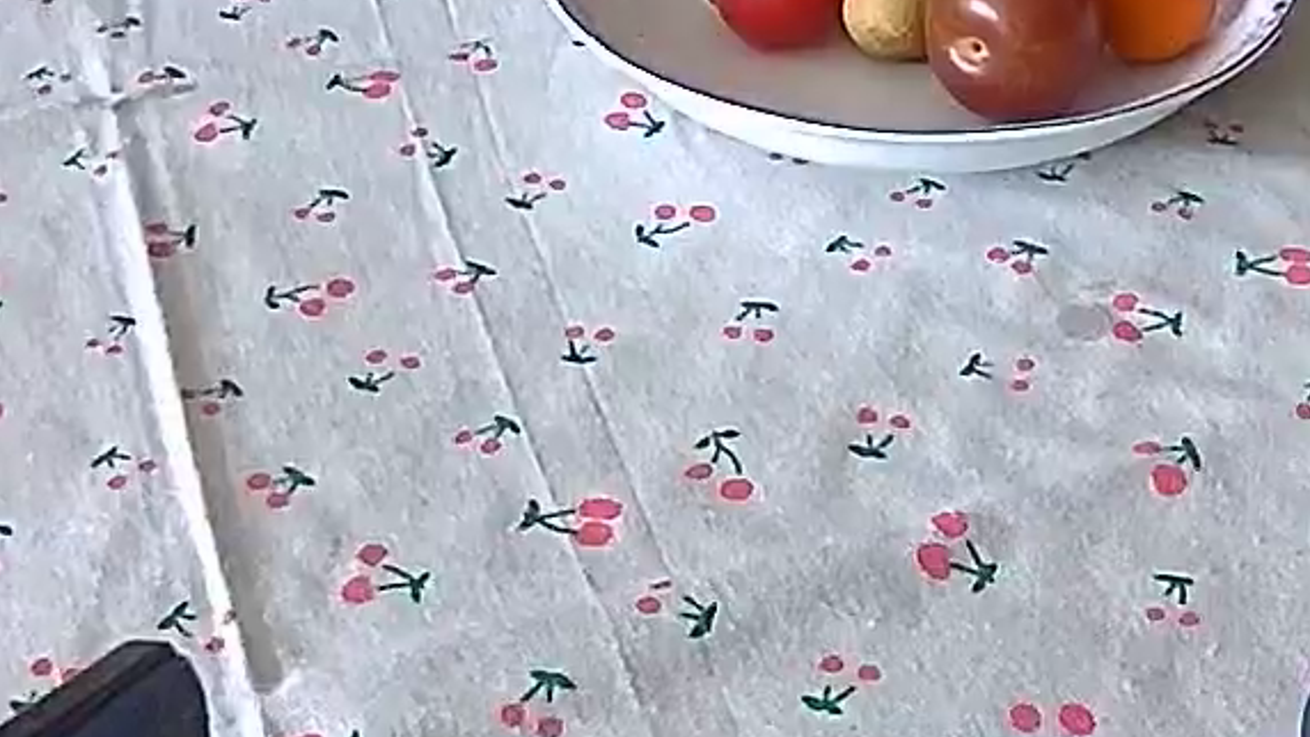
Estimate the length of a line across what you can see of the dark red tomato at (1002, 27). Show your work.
Actual size ≈ 3.7 cm
Opposite edges: (926, 33), (1097, 20)
Size in pixels = √((1097 − 926)² + (33 − 20)²) = 171 px
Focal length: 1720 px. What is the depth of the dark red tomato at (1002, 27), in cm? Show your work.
Distance = focal length × actual size / size in pixels = 1720 × 3.7 / 171 = 37.2 cm
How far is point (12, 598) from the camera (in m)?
0.277
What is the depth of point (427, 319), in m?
0.339
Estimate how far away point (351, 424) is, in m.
0.314
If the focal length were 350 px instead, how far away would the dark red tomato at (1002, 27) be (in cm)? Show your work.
Distance = focal length × actual size / size in pixels = 350 × 3.7 / 171 = 7.6 cm
